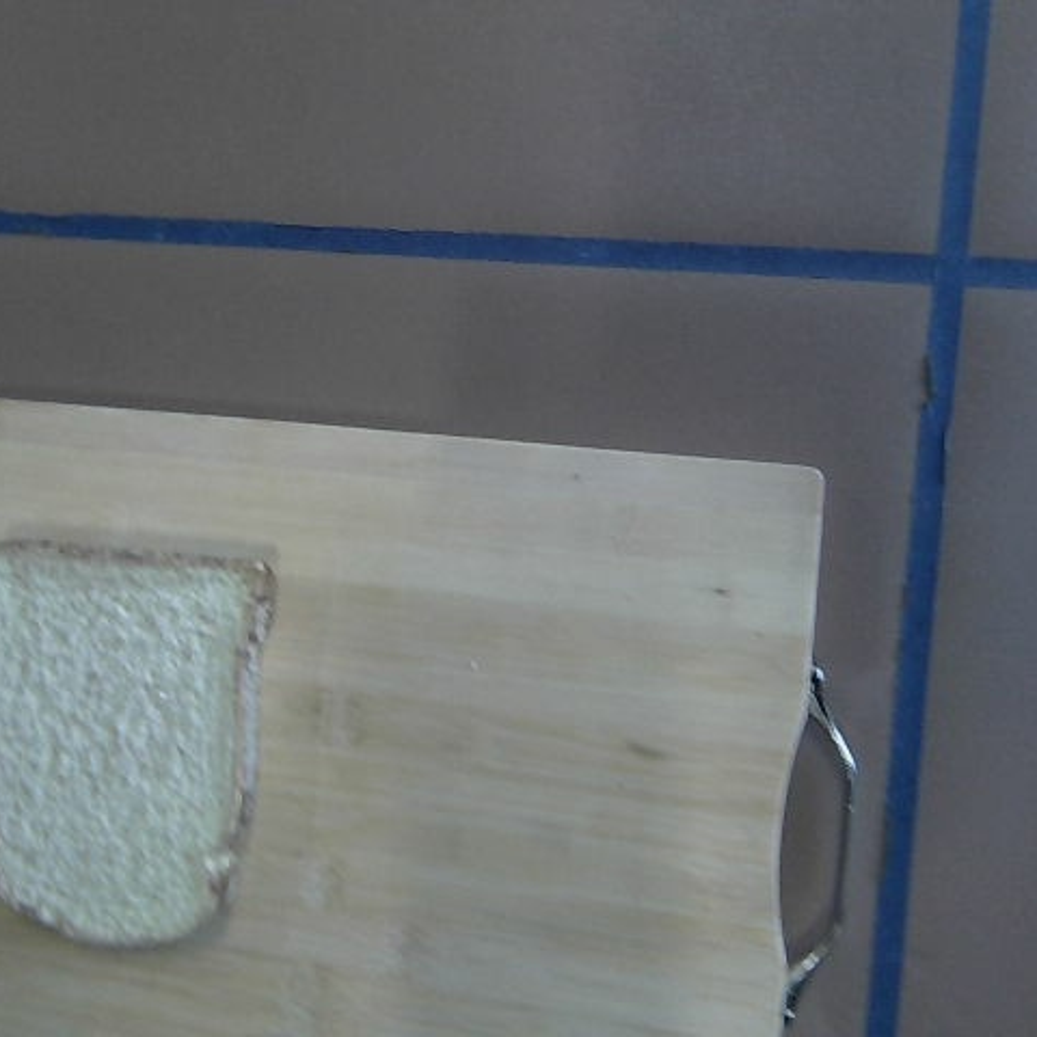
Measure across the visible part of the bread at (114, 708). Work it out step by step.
Actual size ≈ 14.2 cm
Edges: (93, 943), (129, 552)
Size in pixels = sqrt((129 - 93)^2 + (943 - 552)^2) = 393 px
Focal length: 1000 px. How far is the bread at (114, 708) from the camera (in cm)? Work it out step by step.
Distance from the camera = focal length * actual size / size in pixels = 1000 * 14.2 / 393 = 36.1 cm
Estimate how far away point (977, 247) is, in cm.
33.6
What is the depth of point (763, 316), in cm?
34.8
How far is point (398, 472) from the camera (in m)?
0.359
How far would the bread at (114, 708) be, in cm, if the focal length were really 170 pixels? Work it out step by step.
Distance from the camera = focal length * actual size / size in pixels = 170 * 14.2 / 393 = 6.1 cm
